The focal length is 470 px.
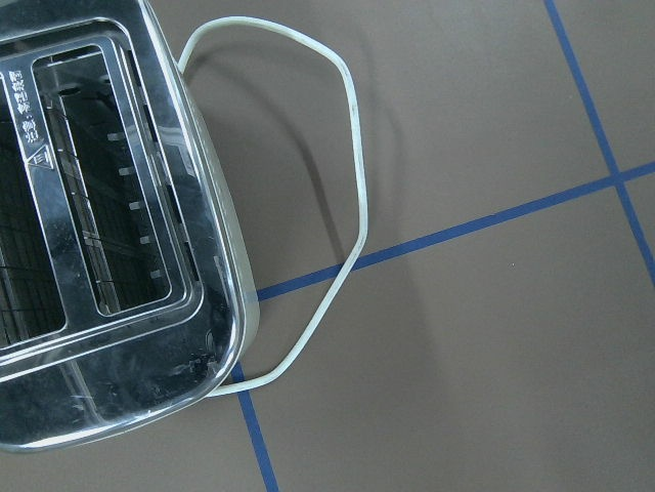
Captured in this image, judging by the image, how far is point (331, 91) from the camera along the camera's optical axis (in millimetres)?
445

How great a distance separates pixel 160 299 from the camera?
241mm

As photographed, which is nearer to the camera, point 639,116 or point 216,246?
point 216,246

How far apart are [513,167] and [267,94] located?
0.793 feet

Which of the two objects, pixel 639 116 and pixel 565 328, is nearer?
pixel 565 328

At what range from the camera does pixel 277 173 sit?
1.424 ft

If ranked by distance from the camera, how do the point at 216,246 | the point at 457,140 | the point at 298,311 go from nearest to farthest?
the point at 216,246 → the point at 298,311 → the point at 457,140

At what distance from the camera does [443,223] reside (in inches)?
17.39

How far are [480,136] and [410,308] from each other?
0.18 meters

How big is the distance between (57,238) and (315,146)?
252 millimetres

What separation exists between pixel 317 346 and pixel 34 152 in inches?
10.44

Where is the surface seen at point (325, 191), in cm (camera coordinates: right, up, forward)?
(-0.1, 5.2, 43.6)

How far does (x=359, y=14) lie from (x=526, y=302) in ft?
1.03

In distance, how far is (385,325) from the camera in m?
0.43

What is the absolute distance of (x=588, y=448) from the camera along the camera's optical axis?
0.43 m

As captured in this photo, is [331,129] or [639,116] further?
[639,116]

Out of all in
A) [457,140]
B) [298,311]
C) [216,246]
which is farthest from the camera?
[457,140]

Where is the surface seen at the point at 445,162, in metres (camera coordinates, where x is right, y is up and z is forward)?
(0.111, 0.081, 0.448)

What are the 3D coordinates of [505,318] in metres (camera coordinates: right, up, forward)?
(0.163, -0.065, 0.437)

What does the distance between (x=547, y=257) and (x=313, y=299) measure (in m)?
0.22

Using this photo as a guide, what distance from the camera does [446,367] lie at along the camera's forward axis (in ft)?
1.41

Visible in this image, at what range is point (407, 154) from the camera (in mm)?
446

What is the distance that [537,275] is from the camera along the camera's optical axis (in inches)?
17.48
